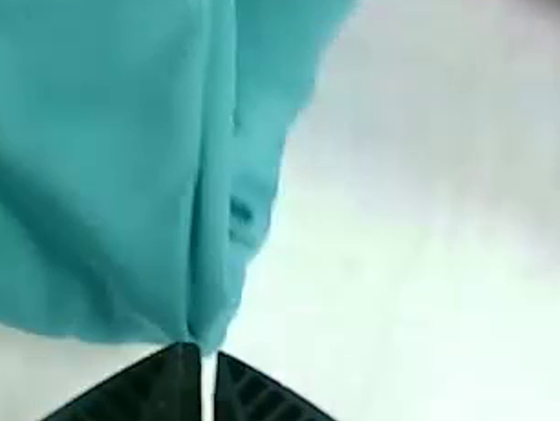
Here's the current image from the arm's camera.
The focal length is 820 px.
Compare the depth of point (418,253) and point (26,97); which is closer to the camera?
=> Point (26,97), it seems.
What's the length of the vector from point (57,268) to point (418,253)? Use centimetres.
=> approx 7.0 cm
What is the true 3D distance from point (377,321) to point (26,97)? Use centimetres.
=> It's about 7.9 cm.
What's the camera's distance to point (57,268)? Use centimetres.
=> 14.7 cm, roughly.
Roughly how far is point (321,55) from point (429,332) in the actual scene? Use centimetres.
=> About 5.9 cm, straight-line.
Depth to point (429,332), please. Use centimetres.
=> 16.6 cm, roughly.
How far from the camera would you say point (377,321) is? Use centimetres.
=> It's roughly 16.4 cm from the lens.
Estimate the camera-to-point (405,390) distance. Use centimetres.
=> Close to 16.6 cm.
